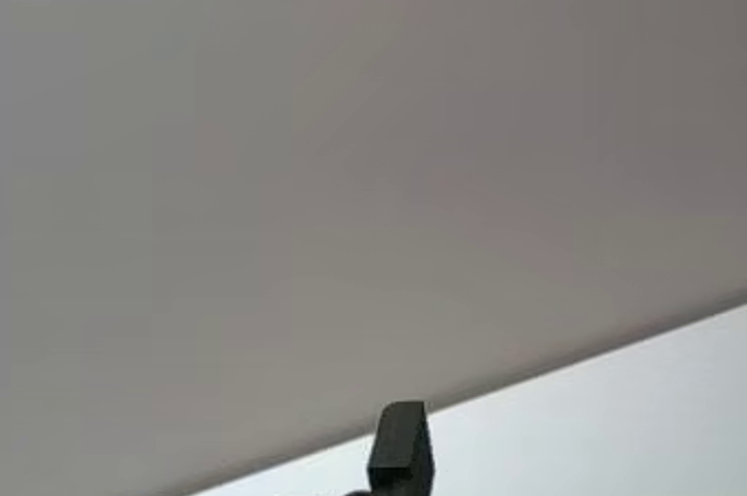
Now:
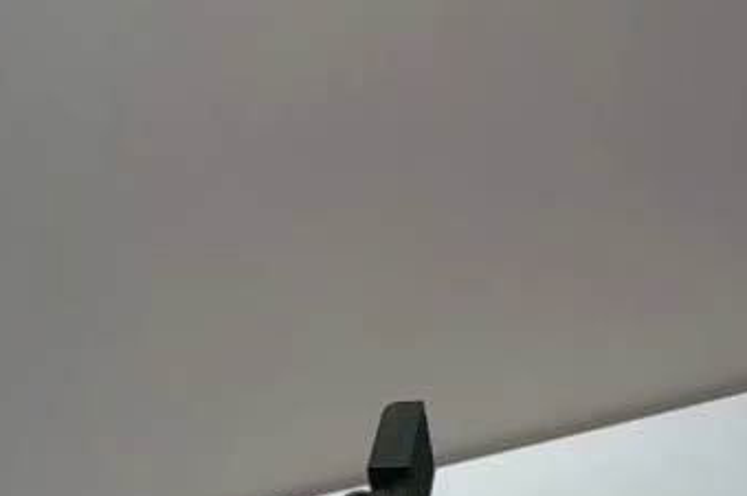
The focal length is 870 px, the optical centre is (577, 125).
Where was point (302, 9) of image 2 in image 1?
out of view
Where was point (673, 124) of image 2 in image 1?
[444, 106]
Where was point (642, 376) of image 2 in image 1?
[428, 371]
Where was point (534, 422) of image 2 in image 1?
[314, 430]
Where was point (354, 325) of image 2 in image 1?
[93, 346]
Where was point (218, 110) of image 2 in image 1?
out of view
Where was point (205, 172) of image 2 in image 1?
out of view
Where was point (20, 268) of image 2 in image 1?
out of view
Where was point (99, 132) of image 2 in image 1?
out of view
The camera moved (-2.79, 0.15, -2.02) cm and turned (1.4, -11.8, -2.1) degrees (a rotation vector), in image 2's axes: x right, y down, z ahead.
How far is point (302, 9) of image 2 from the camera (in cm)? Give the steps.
Same point in image 1: out of view, so can't triangulate
Depth ≈ 42.3 cm
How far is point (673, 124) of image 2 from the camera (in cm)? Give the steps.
Same point in image 1: (444, 106)
Lens distortion: small
With the camera's turn undone = (444, 106) rotated by (-1.4, 11.8, 2.1) degrees = (625, 126)
Disparity in x = 625 − 673 = -48 px
Pixels from centre = 625 − 577 = 48 px
Depth = (focal length × move right − pixels from centre × move ahead) / disparity = (870 × (-2.79) − 48 × (-2.02)) / (-48) = (-2427.3 − (-96.96)) / (-48) = -2330.34 / (-48) = 48.5 cm
